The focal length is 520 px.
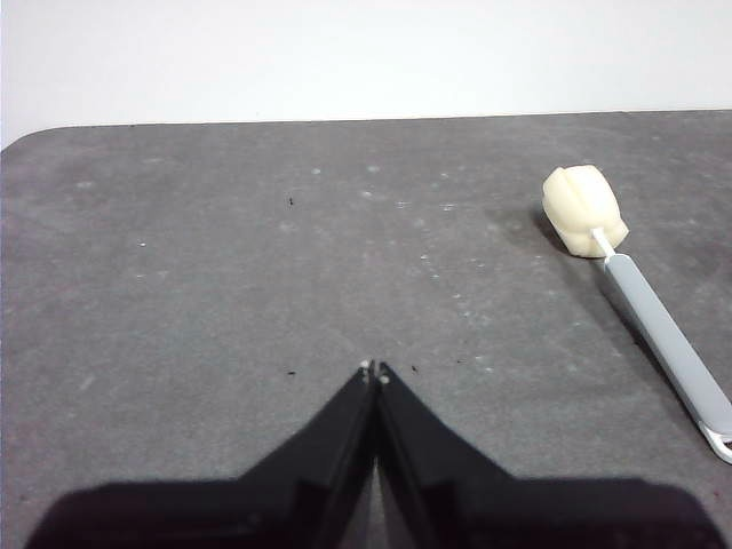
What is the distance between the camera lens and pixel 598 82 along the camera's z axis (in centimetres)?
78.1

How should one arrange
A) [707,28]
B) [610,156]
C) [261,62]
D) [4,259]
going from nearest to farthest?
[4,259], [610,156], [261,62], [707,28]

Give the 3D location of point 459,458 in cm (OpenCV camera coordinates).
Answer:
(1.4, 3.0, 8.4)

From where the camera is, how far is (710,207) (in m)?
0.520

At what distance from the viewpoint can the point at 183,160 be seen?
24.24 inches

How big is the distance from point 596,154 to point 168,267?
0.522 m

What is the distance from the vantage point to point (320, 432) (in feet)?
0.306

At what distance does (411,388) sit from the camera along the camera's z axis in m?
0.298

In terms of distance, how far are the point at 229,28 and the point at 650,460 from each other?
676mm

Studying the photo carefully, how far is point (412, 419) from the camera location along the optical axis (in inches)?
3.87

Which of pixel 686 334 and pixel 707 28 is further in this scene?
pixel 707 28

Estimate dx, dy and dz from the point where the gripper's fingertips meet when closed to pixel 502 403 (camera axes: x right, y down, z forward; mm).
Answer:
(71, 44, 156)

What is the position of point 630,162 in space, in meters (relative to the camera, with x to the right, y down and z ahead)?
(0.307, -0.135, 0.626)

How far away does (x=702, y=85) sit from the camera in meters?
0.804

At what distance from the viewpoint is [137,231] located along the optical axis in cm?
46.0

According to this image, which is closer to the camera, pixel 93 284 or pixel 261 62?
pixel 93 284

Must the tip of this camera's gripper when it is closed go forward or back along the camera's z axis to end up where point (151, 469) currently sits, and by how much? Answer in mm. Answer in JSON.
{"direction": "forward", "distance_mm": 118}

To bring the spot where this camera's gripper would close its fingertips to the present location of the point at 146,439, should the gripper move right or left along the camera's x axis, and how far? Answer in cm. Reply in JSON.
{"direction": "left", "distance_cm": 11.6}

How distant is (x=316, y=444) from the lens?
0.293 ft

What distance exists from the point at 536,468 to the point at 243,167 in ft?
1.539

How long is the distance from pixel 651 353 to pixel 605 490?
1.018 ft

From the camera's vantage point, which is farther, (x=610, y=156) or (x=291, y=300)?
(x=610, y=156)

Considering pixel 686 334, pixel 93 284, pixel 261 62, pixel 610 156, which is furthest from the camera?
pixel 261 62

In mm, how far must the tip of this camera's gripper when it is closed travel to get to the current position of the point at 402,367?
183

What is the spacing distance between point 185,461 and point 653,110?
0.848m

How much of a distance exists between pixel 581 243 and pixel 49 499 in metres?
0.383

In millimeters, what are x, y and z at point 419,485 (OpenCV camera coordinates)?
(6, 31, 76)
